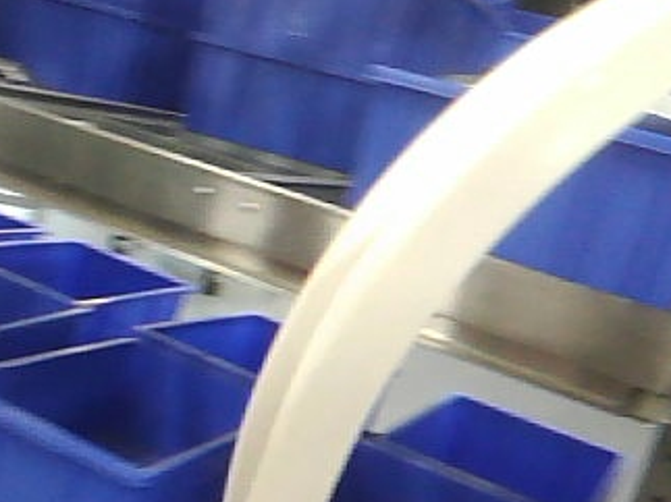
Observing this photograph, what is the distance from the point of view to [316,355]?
0.307 ft

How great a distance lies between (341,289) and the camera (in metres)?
0.095

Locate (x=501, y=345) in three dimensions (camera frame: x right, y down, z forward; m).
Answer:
(0.163, 0.094, 1.036)

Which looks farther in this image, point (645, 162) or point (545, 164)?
point (645, 162)

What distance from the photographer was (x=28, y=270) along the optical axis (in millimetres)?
2258

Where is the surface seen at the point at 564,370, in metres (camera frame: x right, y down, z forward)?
(0.221, 0.118, 1.031)

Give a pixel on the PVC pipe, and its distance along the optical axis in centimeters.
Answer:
[381, 260], 9.3 centimeters

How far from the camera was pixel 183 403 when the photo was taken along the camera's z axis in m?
1.856

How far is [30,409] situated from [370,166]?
2.642 ft

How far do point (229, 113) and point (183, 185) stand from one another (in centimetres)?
57.7

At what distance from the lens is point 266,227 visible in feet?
3.605

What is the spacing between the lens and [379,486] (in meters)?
1.655

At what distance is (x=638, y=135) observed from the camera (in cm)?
95.5

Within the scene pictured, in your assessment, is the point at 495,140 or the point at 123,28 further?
the point at 123,28

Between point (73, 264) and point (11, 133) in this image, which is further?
point (73, 264)

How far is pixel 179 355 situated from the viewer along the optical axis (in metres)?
1.841

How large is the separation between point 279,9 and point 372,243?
5.260 feet

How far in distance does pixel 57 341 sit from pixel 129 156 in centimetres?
81.6
